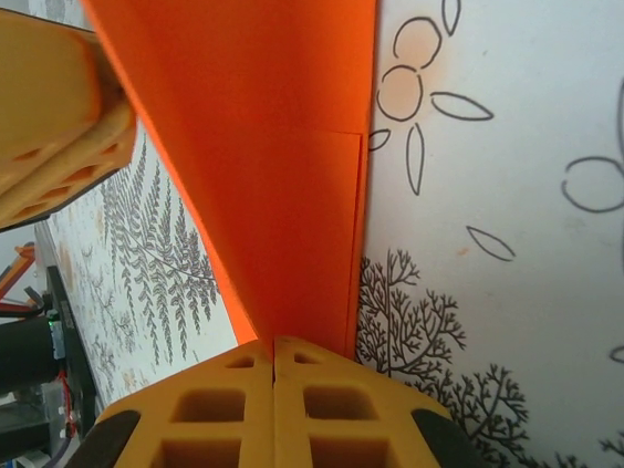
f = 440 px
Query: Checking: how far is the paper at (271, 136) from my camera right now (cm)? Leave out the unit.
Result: 8.1
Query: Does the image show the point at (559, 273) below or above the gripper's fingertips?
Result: above
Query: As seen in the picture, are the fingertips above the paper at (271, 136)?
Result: no
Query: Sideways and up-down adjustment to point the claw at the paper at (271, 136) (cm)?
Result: 0.1 to the left, then 4.7 up
